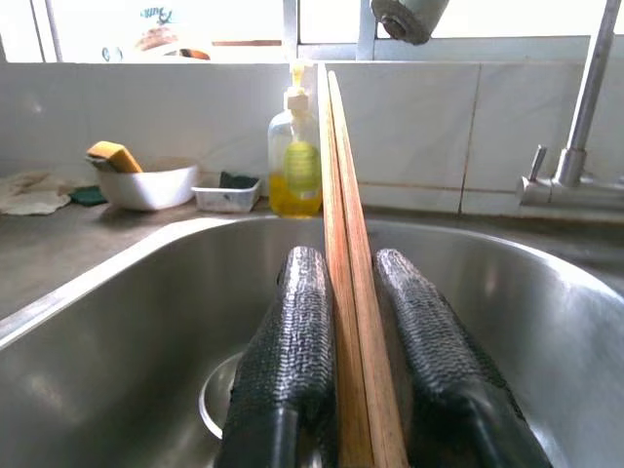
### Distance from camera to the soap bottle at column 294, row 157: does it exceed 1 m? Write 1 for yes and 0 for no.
0

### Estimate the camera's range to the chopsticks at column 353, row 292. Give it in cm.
8.6 cm

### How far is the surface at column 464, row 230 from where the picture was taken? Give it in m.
0.475 m

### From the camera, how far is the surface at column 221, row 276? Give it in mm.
478 mm

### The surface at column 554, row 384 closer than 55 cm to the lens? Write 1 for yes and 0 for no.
1

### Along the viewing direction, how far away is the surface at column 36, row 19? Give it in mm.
680 mm

